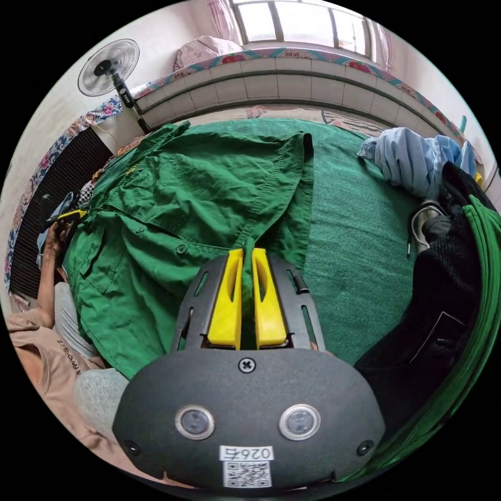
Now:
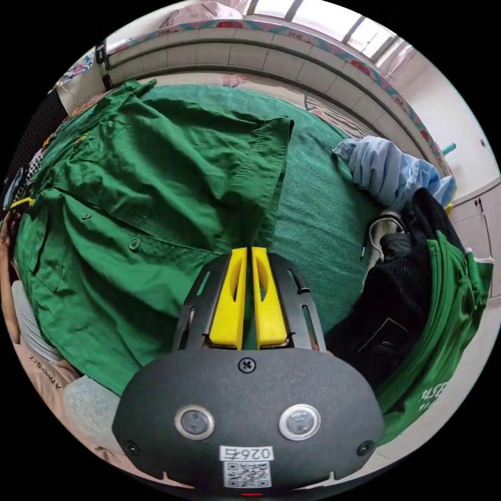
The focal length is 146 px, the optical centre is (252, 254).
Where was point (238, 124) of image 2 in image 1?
[263, 146]
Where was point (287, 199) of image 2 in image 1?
[320, 204]
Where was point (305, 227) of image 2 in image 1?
[341, 229]
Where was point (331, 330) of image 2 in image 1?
[382, 341]
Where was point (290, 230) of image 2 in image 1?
[326, 232]
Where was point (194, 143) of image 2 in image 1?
[228, 166]
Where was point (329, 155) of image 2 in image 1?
[355, 160]
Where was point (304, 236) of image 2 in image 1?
[342, 237]
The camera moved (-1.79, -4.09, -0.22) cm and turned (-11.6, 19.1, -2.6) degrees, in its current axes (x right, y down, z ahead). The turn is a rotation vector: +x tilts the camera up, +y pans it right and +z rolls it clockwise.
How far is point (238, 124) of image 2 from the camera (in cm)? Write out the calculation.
In image 1: (263, 146)
Lens distortion: too large to triangulate
Estimated depth ≈ 25.6 cm
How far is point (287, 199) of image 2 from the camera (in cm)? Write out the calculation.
In image 1: (320, 204)
Lens distortion: too large to triangulate
Estimated depth ≈ 26.8 cm
